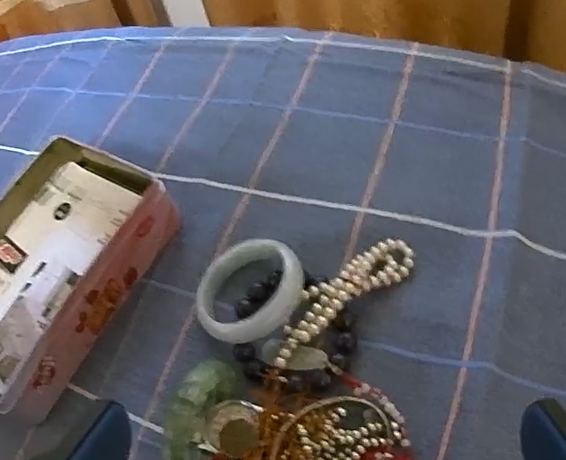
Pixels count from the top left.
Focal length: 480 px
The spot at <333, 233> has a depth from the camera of 13 in.
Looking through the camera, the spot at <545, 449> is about 3 in away.
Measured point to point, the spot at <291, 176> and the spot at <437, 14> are 22 in apart.
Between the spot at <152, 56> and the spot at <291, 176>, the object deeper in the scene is the spot at <152, 56>.
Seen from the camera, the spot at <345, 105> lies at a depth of 15 in.
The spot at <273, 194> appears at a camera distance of 14 in.
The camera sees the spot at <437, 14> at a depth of 29 in.
